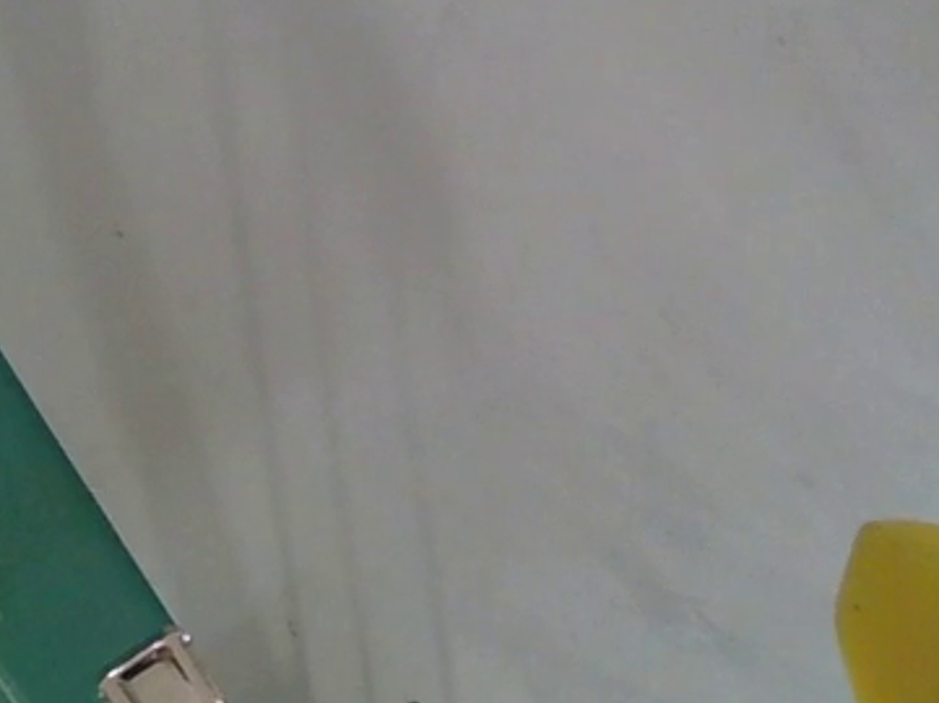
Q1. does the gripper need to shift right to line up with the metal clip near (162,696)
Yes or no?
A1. No

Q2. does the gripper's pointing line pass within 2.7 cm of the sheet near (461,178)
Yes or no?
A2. Yes

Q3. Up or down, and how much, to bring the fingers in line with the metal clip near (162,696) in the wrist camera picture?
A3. Down 1.5 cm

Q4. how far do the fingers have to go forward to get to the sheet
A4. Around 6.2 cm

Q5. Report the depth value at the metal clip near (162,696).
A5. Around 10.1 cm

